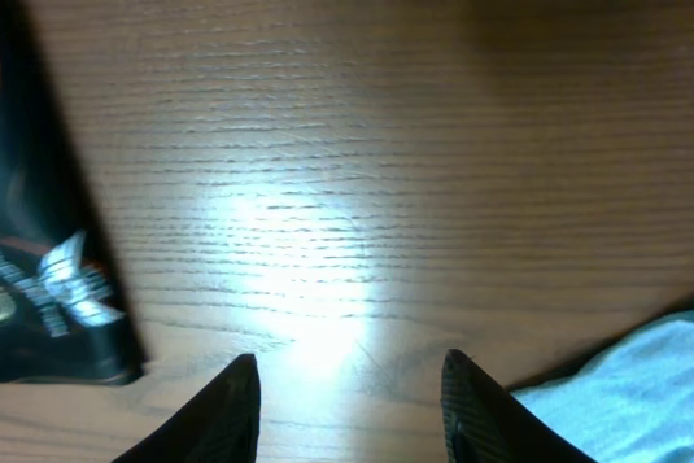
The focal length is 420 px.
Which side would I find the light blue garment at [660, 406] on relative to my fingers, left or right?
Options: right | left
right
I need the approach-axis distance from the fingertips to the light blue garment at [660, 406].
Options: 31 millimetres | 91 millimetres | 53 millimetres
91 millimetres
